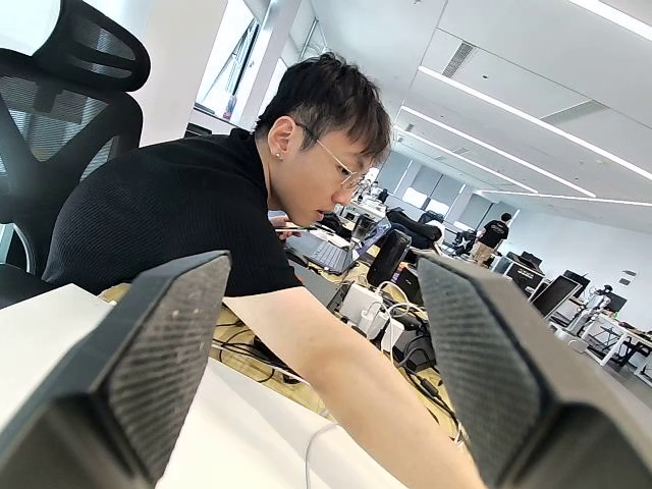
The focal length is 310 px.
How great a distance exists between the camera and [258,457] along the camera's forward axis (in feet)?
1.10

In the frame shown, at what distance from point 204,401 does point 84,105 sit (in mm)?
651

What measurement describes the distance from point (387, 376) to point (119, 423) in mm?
316

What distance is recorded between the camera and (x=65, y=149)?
2.064ft

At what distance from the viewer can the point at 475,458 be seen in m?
0.07

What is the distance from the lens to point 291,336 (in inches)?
14.46

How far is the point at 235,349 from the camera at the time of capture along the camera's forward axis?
0.48 metres

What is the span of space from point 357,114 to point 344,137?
39 mm

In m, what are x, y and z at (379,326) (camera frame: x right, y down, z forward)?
(0.115, 0.154, 0.639)

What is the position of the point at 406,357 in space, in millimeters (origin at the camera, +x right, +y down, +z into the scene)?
(179, 225, 662)

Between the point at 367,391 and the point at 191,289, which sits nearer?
the point at 191,289

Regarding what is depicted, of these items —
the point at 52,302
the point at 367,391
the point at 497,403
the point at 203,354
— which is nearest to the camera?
the point at 497,403

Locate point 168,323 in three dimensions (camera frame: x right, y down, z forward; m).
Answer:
(-0.033, 0.015, 0.066)

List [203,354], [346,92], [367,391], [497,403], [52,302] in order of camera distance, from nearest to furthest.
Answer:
[497,403] < [203,354] < [367,391] < [52,302] < [346,92]

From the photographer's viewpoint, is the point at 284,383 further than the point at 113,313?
Yes

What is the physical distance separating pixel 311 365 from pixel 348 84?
1.384ft

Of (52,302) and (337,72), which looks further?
(337,72)

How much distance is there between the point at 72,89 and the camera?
0.60m

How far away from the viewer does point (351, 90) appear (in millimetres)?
489

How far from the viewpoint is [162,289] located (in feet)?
0.21

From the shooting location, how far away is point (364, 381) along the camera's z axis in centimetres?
32.9

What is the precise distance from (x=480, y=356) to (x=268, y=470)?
0.35 m

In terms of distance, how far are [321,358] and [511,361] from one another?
31.4 cm
